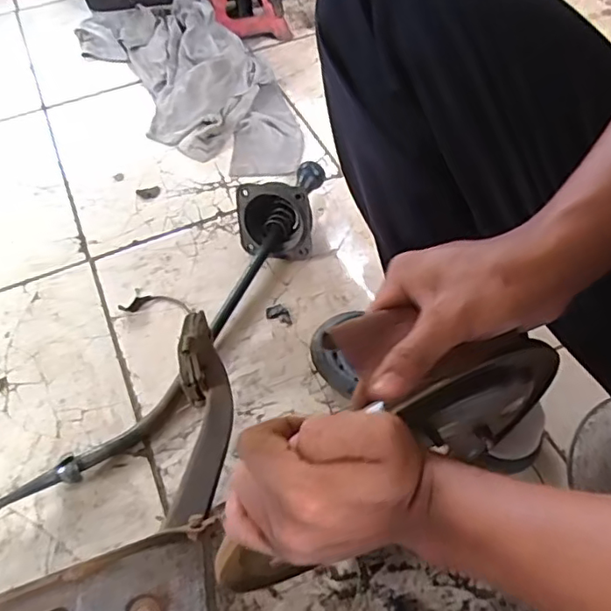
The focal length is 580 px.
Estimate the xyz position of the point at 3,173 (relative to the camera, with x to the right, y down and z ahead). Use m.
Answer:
(-0.478, -0.210, 0.904)

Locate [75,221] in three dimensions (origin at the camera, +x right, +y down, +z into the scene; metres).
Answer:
(-0.339, -0.126, 0.845)

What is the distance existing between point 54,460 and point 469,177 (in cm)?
51.6

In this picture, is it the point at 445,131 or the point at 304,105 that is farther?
the point at 304,105

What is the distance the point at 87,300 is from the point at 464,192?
1.737 feet

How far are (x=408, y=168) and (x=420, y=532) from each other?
0.271m

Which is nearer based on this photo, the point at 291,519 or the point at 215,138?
the point at 291,519

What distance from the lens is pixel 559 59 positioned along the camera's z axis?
1.330ft

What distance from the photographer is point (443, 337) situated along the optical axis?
329 mm

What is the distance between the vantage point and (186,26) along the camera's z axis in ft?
3.420

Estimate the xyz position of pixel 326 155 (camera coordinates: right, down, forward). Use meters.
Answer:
(0.033, -0.242, 0.913)

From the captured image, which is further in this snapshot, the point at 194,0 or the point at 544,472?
the point at 194,0

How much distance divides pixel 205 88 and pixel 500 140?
2.136 feet

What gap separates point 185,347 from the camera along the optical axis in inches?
23.01

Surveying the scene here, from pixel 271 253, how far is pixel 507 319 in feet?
1.622

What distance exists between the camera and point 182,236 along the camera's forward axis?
82.9 centimetres

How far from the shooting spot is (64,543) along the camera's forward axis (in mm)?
582

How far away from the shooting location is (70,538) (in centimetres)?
58.4

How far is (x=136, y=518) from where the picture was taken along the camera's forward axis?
0.598 metres

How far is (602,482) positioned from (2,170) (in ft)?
3.045

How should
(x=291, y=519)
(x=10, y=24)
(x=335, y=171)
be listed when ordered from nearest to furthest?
(x=291, y=519) → (x=335, y=171) → (x=10, y=24)

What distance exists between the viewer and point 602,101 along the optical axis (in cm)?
40.7

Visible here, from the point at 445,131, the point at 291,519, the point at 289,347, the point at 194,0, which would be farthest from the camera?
the point at 194,0
